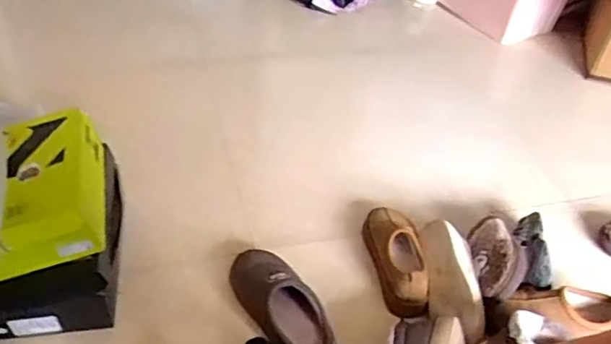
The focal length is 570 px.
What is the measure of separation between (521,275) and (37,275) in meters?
0.858

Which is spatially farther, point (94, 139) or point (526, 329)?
point (94, 139)

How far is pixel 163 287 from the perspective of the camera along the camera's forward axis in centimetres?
112.5

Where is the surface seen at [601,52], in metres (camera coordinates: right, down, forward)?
(0.877, -0.354, 1.683)

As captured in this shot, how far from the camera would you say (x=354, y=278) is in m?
1.181

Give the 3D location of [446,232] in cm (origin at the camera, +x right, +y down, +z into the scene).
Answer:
(27.8, 11.9, 111.9)

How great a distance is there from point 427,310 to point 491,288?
0.140 meters

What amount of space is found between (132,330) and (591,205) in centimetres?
113.3

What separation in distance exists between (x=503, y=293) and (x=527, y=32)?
115.6 centimetres

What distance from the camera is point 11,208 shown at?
93.0 cm

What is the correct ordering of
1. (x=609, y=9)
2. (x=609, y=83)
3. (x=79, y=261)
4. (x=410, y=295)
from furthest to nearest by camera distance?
(x=609, y=83), (x=609, y=9), (x=410, y=295), (x=79, y=261)

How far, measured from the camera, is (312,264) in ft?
3.898

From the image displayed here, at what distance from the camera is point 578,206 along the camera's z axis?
1371mm

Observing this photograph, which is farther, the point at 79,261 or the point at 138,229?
the point at 138,229

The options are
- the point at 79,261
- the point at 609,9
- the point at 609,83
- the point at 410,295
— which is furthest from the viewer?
the point at 609,83

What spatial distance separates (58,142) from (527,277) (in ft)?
3.040

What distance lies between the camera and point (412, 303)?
1.081 meters

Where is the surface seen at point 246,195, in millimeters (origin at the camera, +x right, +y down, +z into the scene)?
(-140, 56, 1354)

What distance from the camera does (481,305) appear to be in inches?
40.79

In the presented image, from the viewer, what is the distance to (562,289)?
1.083 meters

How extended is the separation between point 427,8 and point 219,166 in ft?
3.574

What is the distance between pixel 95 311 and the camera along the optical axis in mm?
1030

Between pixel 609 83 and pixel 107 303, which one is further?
pixel 609 83
